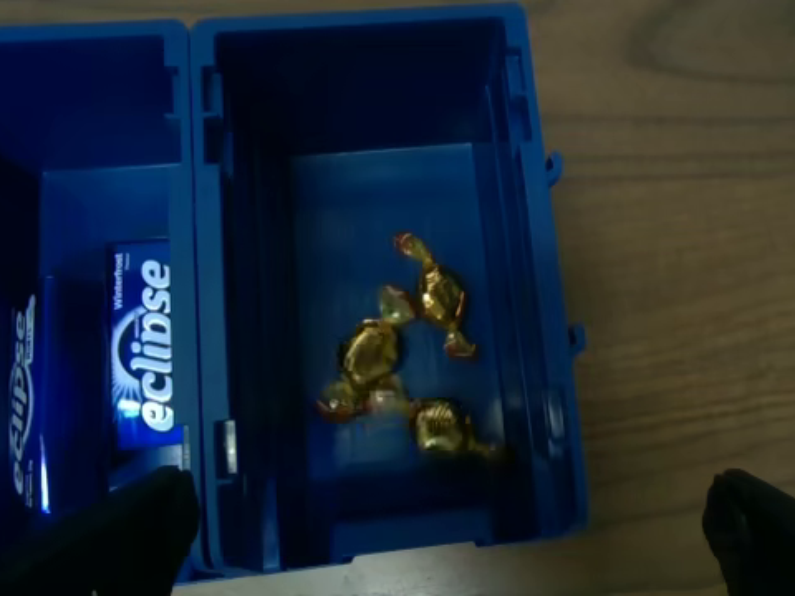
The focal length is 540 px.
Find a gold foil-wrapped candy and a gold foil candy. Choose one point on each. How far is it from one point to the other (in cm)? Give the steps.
Gold foil-wrapped candy: pixel (441, 295), depth: about 22.1 cm
Gold foil candy: pixel (441, 424), depth: about 21.2 cm
Gap in the image plane: about 5.1 cm
Depth gap = 22.1 - 21.2 = 0.9 cm
Distance = sqrt(gap in the image plane^2 + depth gap^2) = sqrt(5.1^2 + 0.9^2) = 5.2 cm
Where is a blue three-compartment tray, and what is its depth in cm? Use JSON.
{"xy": [269, 139], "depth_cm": 20.9}
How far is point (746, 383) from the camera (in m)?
0.242
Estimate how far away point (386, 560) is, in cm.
21.6
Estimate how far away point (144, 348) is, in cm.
19.2
